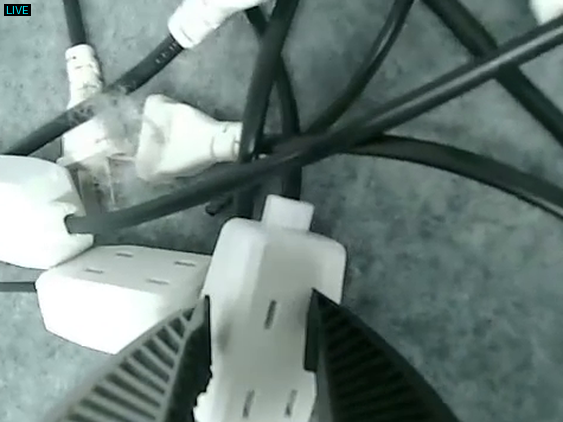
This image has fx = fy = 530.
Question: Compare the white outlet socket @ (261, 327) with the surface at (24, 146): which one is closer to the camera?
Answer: the white outlet socket @ (261, 327)

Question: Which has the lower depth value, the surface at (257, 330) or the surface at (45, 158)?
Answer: the surface at (257, 330)

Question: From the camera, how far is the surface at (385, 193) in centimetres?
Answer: roughly 13.1 centimetres

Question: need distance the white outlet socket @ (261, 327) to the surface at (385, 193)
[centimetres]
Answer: roughly 4.4 centimetres

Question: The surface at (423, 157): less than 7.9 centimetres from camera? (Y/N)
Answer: N

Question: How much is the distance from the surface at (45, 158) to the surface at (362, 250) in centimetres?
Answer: roughly 11.5 centimetres

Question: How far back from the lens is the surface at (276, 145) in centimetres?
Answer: roughly 13.0 centimetres

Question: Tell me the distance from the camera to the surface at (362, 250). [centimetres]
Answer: roughly 13.4 centimetres

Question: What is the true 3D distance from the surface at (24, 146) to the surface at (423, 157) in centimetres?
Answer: roughly 13.7 centimetres

